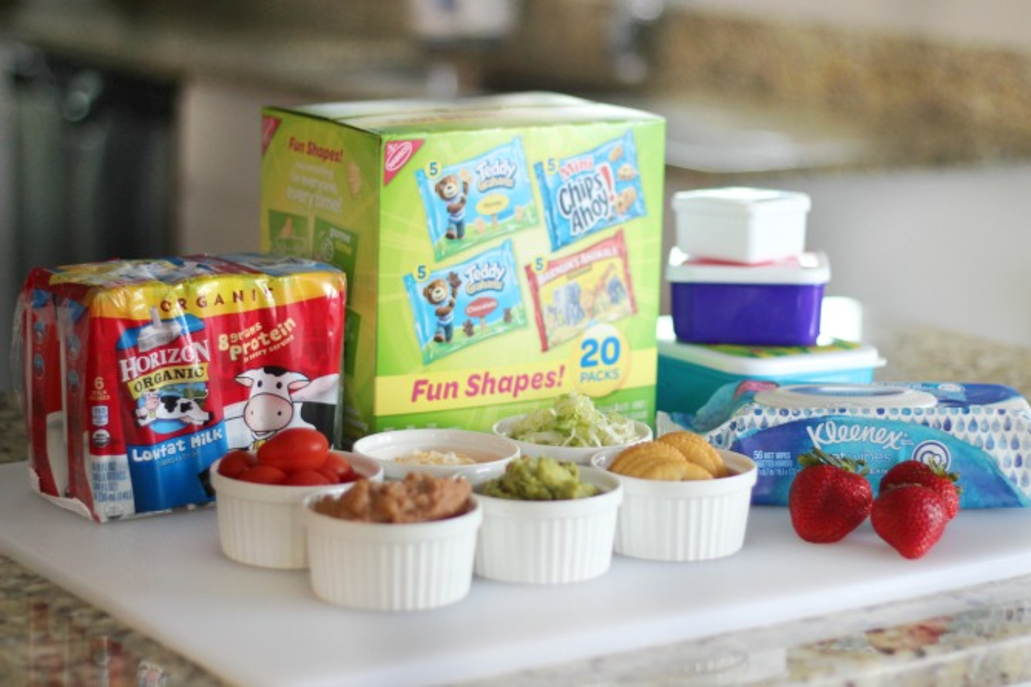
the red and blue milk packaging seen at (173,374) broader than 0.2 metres no
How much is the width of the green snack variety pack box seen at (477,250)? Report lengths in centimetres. Looks like 19.2 centimetres.
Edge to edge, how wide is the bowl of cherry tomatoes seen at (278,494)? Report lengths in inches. 2.8 inches, roughly.
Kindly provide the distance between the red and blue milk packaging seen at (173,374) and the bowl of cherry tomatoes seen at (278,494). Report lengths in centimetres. Close to 10.4 centimetres.
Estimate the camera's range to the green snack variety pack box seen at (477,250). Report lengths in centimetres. The depth is 136.5 centimetres.
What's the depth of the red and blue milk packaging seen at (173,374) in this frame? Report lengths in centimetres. It's about 128.2 centimetres away.
